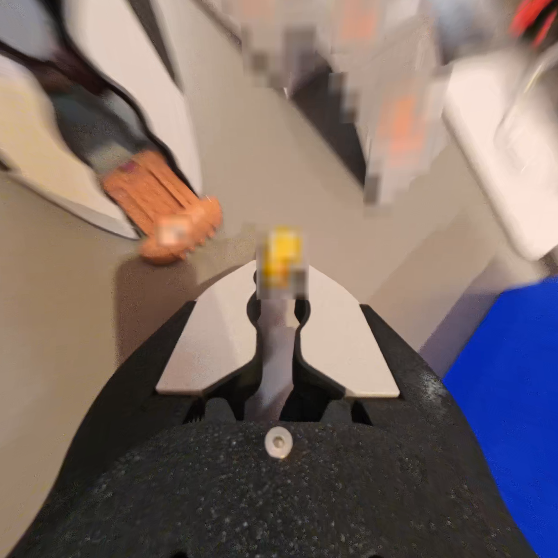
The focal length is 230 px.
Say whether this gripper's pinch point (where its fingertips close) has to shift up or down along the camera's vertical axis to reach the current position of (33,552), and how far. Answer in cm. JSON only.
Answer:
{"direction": "down", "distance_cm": 5.4}

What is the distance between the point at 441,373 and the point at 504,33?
46.8 cm

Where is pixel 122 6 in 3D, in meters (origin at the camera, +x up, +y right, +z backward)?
(0.113, -0.065, -0.097)

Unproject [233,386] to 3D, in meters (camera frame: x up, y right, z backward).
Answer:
(-0.031, -0.013, -0.068)

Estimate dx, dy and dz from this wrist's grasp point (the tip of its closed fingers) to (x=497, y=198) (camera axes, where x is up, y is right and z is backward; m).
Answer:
(0.079, 0.239, -0.111)

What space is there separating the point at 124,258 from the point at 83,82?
0.101m

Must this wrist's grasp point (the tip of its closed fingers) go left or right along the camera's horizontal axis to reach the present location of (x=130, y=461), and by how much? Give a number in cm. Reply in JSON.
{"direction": "left", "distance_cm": 2.9}

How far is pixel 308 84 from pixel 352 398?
0.859 ft

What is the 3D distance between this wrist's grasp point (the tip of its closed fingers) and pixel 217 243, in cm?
5.4

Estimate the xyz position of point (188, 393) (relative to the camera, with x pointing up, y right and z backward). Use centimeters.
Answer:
(-3.1, -2.4, -6.3)

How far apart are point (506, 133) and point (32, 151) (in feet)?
1.384

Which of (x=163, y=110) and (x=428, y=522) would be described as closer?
(x=428, y=522)

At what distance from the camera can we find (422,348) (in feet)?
0.657

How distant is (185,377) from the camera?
66 mm

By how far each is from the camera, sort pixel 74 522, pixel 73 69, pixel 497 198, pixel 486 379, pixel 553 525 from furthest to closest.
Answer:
pixel 497 198, pixel 486 379, pixel 73 69, pixel 553 525, pixel 74 522

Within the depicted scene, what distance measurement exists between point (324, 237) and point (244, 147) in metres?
0.097

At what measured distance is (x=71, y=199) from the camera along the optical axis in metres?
0.114

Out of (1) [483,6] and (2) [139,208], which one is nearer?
(2) [139,208]

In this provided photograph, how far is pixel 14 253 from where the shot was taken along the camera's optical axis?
0.136 m

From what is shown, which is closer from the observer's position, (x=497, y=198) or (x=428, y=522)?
(x=428, y=522)

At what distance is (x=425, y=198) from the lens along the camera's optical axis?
23.2 cm

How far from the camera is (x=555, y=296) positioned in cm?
18.0

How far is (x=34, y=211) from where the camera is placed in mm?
142

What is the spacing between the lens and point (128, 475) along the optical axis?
0.146 feet

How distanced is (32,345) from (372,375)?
17.6cm

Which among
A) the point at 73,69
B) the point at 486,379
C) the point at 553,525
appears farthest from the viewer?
the point at 486,379

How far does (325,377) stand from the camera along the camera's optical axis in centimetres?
6.7
